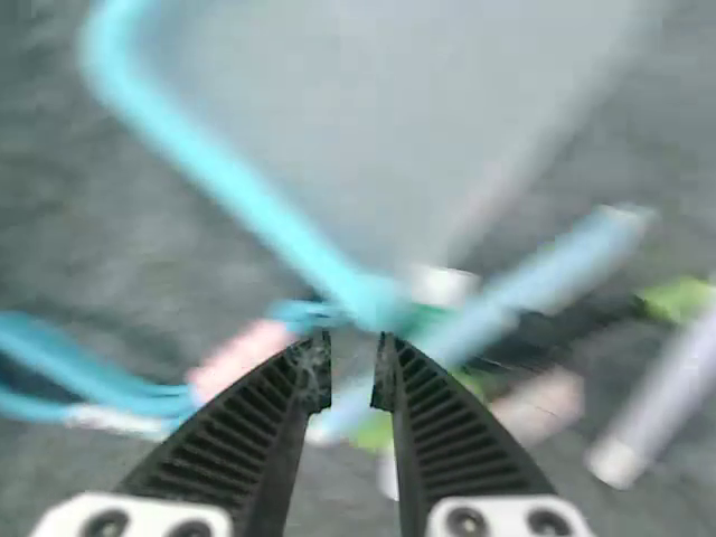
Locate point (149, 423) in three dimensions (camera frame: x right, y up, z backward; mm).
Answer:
(-74, -58, -185)

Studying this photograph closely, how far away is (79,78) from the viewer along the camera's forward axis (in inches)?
6.66

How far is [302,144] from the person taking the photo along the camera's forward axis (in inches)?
6.84

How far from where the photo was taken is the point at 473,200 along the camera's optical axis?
178mm

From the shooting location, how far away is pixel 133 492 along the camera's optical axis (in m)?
0.078

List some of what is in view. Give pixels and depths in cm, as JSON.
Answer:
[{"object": "green marker", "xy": [677, 298], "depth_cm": 18.4}, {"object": "blue pen", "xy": [548, 274], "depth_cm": 18.1}]

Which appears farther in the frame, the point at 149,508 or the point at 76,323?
the point at 76,323

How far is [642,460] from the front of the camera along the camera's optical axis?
0.191 metres

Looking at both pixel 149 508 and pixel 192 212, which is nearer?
pixel 149 508

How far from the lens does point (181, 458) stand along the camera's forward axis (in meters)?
0.089

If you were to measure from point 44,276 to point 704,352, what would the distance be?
0.238 m

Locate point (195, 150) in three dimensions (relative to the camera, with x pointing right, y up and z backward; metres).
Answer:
(-0.053, 0.038, -0.171)

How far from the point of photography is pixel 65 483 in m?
0.187

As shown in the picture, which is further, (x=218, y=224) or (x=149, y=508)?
(x=218, y=224)

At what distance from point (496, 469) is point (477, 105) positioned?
126mm

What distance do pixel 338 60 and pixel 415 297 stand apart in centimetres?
8.5

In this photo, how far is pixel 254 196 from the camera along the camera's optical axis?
17.3 centimetres

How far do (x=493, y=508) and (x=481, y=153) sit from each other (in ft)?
0.417
